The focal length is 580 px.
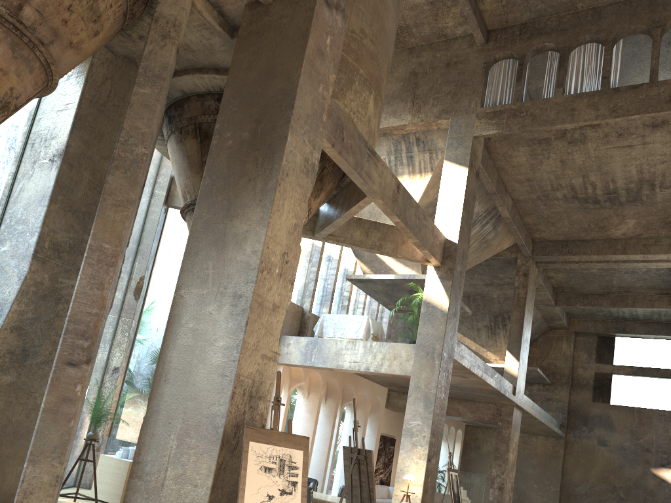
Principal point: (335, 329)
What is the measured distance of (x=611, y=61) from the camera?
1191 centimetres

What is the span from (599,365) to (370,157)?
810 inches

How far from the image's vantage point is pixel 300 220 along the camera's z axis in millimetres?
6237

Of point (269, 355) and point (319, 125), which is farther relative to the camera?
point (319, 125)

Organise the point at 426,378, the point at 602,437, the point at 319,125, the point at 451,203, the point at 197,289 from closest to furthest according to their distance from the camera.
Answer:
the point at 197,289 → the point at 319,125 → the point at 426,378 → the point at 451,203 → the point at 602,437

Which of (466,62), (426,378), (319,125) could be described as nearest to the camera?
(319,125)

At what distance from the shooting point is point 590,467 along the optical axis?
2506cm

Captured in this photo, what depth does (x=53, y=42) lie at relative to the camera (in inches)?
236

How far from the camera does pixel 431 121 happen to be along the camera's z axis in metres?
13.6

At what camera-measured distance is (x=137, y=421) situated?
156 feet

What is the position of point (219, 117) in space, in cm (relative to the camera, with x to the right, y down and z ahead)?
(-132, -243, 659)

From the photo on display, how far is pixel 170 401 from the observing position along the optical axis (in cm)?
578

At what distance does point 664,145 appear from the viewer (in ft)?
42.2

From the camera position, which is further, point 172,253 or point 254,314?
point 172,253

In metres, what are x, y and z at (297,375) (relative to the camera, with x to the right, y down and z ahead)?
(-1.01, 1.23, 15.25)

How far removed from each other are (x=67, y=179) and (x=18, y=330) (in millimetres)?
2088

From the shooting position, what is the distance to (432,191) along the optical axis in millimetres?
14792

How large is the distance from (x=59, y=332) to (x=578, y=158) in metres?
12.2

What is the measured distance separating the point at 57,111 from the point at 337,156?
3.96 metres

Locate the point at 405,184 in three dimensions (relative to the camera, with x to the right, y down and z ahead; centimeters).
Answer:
(179, -372, 1477)

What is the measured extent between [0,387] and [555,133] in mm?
12168

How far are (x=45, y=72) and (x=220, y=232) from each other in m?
2.57

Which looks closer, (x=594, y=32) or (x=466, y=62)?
(x=594, y=32)
